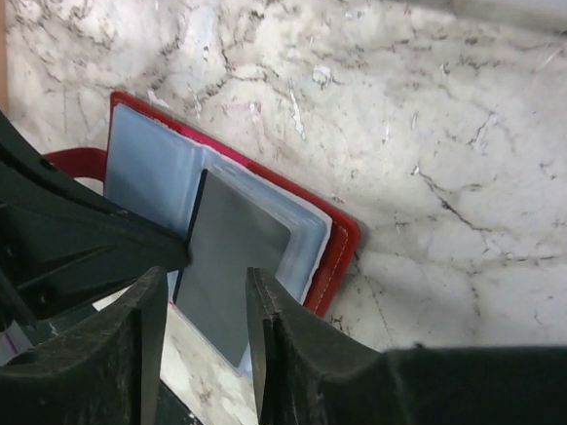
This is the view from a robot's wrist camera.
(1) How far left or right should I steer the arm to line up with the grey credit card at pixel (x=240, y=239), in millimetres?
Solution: Right 13 millimetres
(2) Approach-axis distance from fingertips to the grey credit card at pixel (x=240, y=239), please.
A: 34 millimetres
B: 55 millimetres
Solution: A
